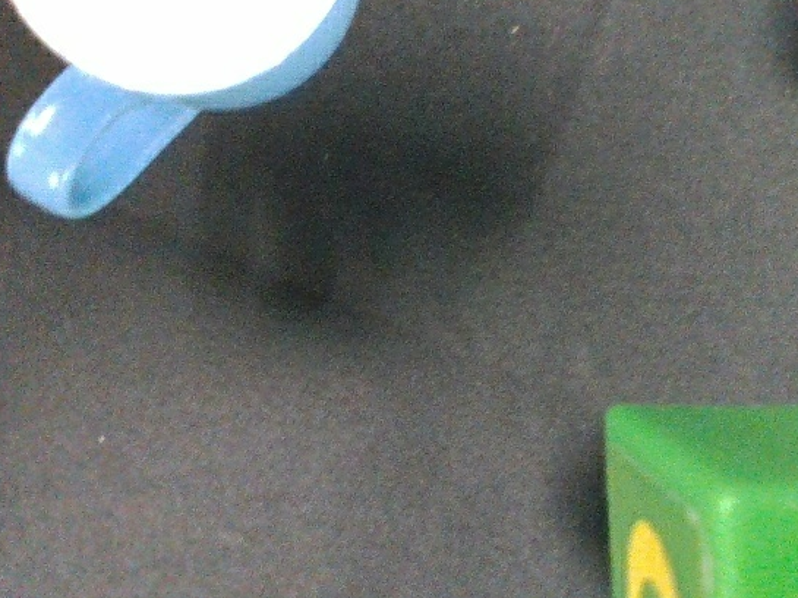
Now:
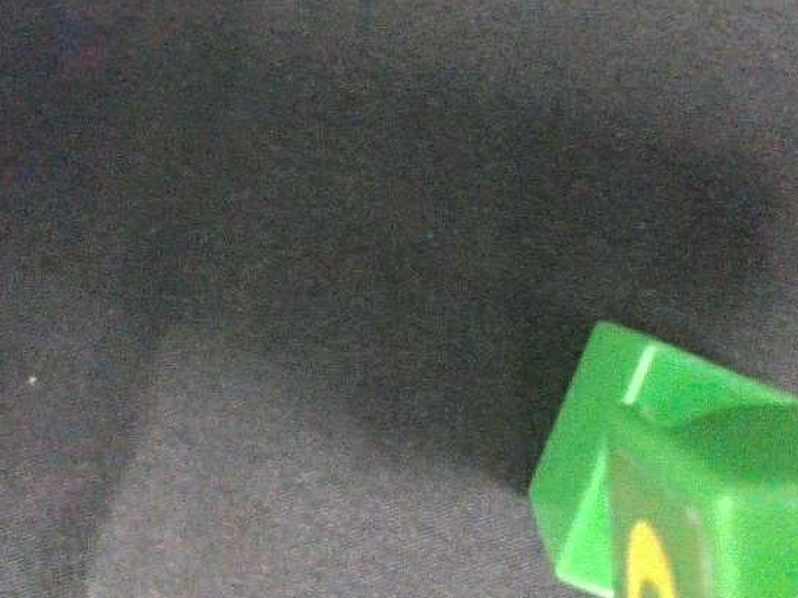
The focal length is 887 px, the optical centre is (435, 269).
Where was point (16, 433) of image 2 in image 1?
[495, 70]
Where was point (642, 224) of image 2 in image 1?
out of view
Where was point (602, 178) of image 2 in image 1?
out of view
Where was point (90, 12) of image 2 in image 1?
out of view
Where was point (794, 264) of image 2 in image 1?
out of view
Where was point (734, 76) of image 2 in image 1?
out of view
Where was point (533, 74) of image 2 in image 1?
out of view
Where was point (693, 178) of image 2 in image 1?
out of view
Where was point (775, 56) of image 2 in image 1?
out of view
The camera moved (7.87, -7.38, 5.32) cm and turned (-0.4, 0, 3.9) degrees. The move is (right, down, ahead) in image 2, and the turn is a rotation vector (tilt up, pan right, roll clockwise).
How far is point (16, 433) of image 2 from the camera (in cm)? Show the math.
In image 1: (495, 70)
Lens distortion: small
Corrected for the turn = (495, 70) rotated by (0.4, 0, -3.9) degrees = (481, 60)
Disparity in x = 481 - 16 = 465 px
Pixels from centre = 481 - 435 = 46 px
Depth = (focal length · move right - pixels from centre · move ahead) / disparity = (887 · 7.87 - 46 · 5.32) / 465 = (6980.69 - 244.72) / 465 = 6735.97 / 465 = 14.5 cm
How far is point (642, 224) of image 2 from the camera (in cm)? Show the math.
In image 1: out of view, so can't triangulate
Depth ≈ 14.5 cm
